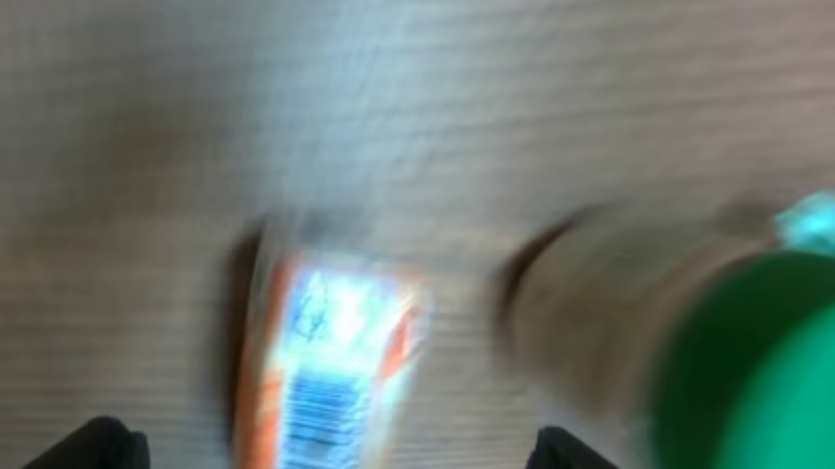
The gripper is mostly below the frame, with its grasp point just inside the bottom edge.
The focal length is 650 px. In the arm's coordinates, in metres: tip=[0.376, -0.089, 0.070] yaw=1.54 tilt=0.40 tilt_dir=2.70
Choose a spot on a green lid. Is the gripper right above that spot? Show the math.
Green lid: at (810, 444)
Spot straight below the gripper: (303, 398)
Offset right in the image ≈ 0.075 m
Offset up in the image ≈ 0.000 m
Image right, in the arm's axes = (cos(yaw), sin(yaw)) = (cos(1.54), sin(1.54)) = (0.031, 1.000)
Image up, in the arm's axes = (-sin(yaw), cos(yaw)) = (-1.000, 0.031)
Move = offset right × image right + offset up × image up = 0.075 × (0.031, 1.000) + 0.000 × (-1.000, 0.031) = (0.002, 0.075) m
Target = tip + move = (0.376, -0.089) + (0.002, 0.075) = (0.378, -0.014) m
Length of the move = √(0.002² + 0.075²) = 0.075 m
Lined up (within 0.02 m)? 0.075 ≥ 0.02, so no
